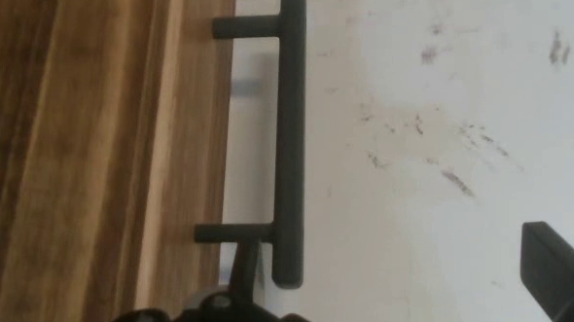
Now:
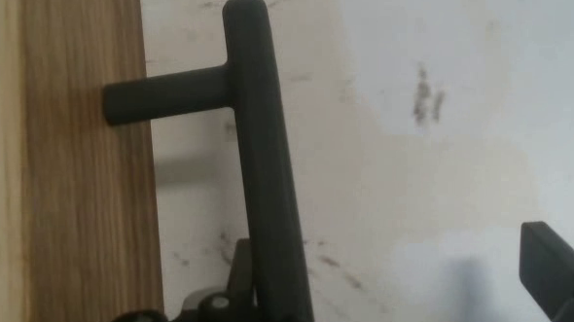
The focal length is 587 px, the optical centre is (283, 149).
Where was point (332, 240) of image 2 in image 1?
[489, 126]
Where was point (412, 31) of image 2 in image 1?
[554, 7]
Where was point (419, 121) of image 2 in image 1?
[554, 61]
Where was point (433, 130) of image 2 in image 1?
[563, 68]
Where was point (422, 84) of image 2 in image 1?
[558, 39]
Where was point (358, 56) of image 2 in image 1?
[515, 19]
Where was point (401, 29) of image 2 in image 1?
[546, 5]
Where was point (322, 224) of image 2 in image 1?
[483, 116]
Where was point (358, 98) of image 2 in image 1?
[513, 44]
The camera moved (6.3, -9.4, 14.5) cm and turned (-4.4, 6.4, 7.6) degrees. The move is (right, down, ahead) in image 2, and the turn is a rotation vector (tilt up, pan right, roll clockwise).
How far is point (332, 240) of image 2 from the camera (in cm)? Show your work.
In image 1: (489, 126)
Lens distortion: small
With the camera's turn undone = (489, 126) rotated by (4.4, -6.4, -7.6) degrees = (412, 60)
Disparity in y = 60 − 240 = -180 px
Pixels from centre = 60 − 149 = -89 px
Depth = (focal length × move down − pixels from centre × move ahead) ÷ disparity = (587 × (-9.4) − (-89) × 14.5) ÷ (-180) = (-5517.8 − (-1290.5)) ÷ (-180) = -4227.3 ÷ (-180) = 23.5 cm
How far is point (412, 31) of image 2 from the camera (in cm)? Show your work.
In image 1: (554, 7)
Lens distortion: small
With the camera's turn undone = (554, 7) rotated by (4.4, -6.4, -7.6) degrees = (460, -65)
Disparity in y = -65 − 31 = -96 px
Pixels from centre = -65 − 149 = -214 px
Depth = (focal length × move down − pixels from centre × move ahead) ÷ disparity = (587 × (-9.4) − (-214) × 14.5) ÷ (-96) = (-5517.8 − (-3103)) ÷ (-96) = -2414.8 ÷ (-96) = 25.2 cm
